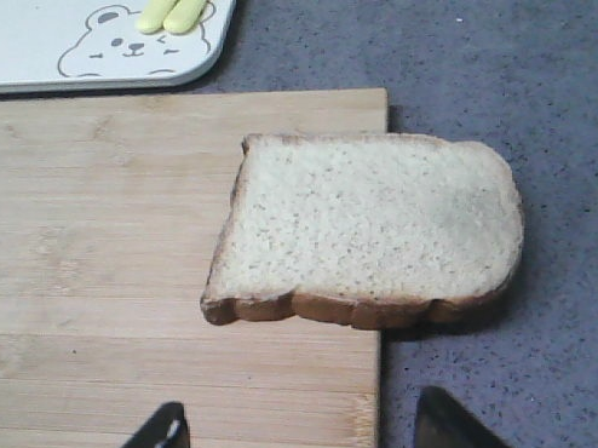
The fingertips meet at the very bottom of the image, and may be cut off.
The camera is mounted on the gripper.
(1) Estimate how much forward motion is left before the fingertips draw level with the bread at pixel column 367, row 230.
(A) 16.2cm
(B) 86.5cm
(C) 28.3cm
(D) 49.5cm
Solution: A
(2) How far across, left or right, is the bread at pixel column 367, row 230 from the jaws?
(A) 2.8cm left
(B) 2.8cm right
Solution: B
